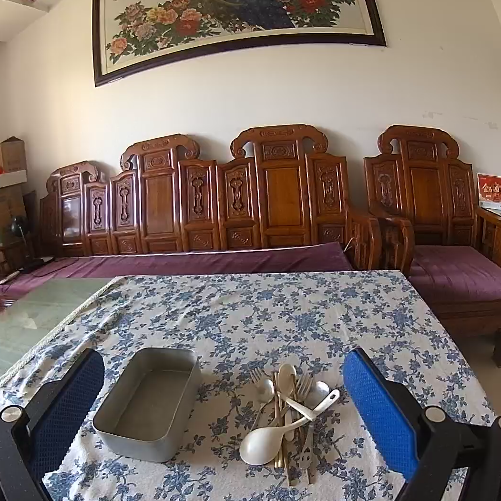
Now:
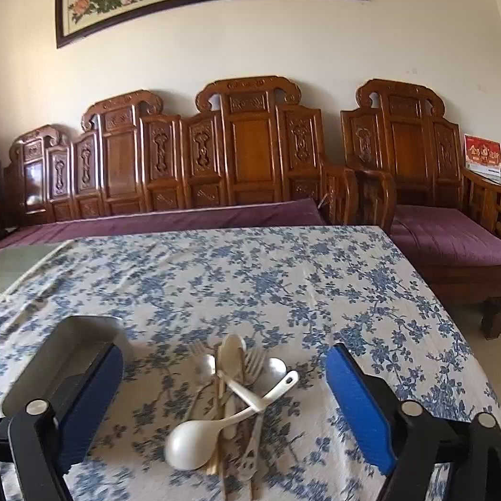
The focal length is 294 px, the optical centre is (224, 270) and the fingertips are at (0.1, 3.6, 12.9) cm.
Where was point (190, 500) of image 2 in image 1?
[262, 487]
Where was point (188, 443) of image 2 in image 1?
[259, 444]
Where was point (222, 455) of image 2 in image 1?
[285, 452]
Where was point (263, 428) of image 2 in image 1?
[314, 433]
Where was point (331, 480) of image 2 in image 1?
[366, 467]
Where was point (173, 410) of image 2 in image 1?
[242, 422]
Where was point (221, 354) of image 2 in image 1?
[278, 379]
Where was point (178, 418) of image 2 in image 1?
[247, 428]
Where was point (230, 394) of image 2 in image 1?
[287, 409]
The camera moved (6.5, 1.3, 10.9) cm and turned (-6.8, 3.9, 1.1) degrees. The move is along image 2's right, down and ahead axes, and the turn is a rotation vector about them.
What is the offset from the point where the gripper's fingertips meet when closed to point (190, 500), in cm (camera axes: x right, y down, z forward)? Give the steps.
Same point in image 1: (262, 487)
Lens distortion: noticeable, but triangulation still works here
Without the rotation = (262, 487) rotated by (6.8, -3.9, -1.1) degrees = (243, 436)
Disparity in y = 436 − 500 = -64 px
Pixels from centre = 436 − 270 = 166 px
Depth = (focal length × move down − pixels from centre × move ahead) / disparity = (294 × 1.3 − 166 × 10.9) / (-64) = (382.2 − 1809.4) / (-64) = -1427.2 / (-64) = 22.3 cm
Right of the camera ≈ -3.3 cm
Down from the camera ≈ 22.7 cm
From the fingertips = (right, down, depth) − fingertips = (-3.3, 22.7, 22.3) − (0.1, 3.6, 12.9) = (-3.4, 19.1, 9.4) cm
Would the fingertips close on that exact spot? no
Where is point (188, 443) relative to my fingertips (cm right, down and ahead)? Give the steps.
Same point in image 1: (259, 444)
Lens distortion: too large to triangulate
Depth ≈ 25.4 cm
Right of the camera ≈ -3.5 cm
Down from the camera ≈ 17.1 cm
From the fingertips = (right, down, depth) − fingertips = (-3.5, 17.1, 25.4) − (0.1, 3.6, 12.9) = (-3.6, 13.5, 12.5) cm
Would the fingertips close on that exact spot? no
